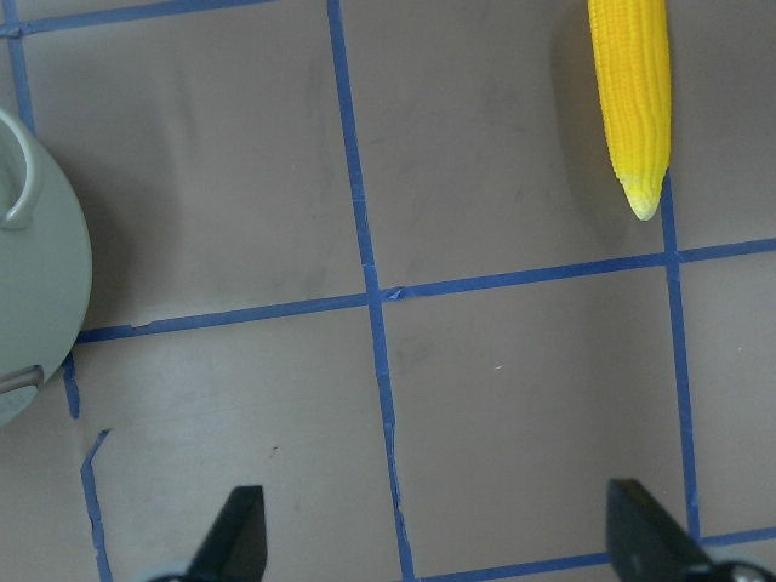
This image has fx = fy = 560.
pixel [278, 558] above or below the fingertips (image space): Below.
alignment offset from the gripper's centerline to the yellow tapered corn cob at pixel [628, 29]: Right by 15.0 centimetres / up by 21.5 centimetres.
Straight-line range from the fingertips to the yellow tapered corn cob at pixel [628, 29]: 36.4 centimetres.
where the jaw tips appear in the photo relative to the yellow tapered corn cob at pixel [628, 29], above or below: Below.
